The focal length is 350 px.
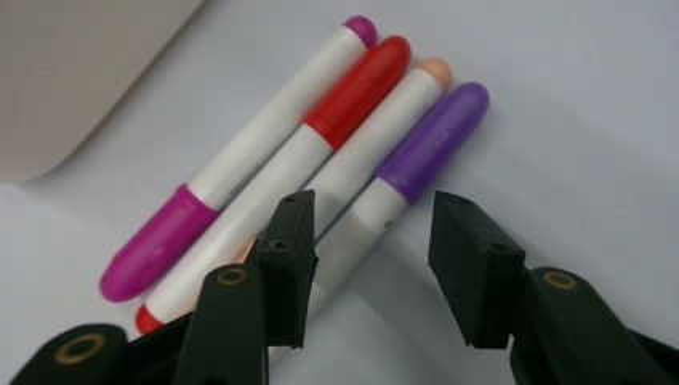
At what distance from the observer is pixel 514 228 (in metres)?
0.120

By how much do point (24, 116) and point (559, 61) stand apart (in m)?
0.187

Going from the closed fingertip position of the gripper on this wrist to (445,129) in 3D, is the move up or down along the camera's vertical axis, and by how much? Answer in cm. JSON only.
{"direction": "up", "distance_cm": 2.8}

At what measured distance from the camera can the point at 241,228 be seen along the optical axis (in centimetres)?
11.8

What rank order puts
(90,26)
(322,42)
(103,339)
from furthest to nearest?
1. (322,42)
2. (90,26)
3. (103,339)

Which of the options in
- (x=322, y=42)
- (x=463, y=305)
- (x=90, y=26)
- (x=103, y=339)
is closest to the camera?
(x=103, y=339)

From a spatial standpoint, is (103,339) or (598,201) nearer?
(103,339)

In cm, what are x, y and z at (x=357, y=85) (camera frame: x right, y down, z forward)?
(0.6, -3.8, 12.3)

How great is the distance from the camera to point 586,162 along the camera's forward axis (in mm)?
122

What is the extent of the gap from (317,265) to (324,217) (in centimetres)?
1.6

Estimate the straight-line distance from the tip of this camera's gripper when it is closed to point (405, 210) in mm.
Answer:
21

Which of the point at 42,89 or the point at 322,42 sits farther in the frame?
the point at 322,42

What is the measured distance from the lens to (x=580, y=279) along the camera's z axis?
0.065 meters

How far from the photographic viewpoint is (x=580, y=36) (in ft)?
0.428

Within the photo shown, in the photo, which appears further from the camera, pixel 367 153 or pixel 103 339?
pixel 367 153

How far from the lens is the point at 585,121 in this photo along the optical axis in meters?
0.124

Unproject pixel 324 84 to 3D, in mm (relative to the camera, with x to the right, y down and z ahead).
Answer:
(-5, -39, 125)

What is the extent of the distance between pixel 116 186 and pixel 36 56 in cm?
5.3

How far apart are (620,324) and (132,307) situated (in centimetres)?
14.6

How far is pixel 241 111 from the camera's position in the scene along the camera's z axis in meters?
0.140

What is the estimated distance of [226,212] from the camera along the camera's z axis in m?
0.120

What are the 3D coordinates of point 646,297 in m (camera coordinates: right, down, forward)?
(0.099, 0.034, 0.112)

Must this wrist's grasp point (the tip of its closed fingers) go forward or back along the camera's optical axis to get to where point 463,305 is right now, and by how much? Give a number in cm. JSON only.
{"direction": "back", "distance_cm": 3.5}

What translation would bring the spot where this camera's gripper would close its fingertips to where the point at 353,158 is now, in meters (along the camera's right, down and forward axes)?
(-0.004, -0.018, 0.006)

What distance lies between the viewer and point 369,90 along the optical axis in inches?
4.83

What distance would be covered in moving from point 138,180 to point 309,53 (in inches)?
3.40

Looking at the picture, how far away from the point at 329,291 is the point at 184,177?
0.074m
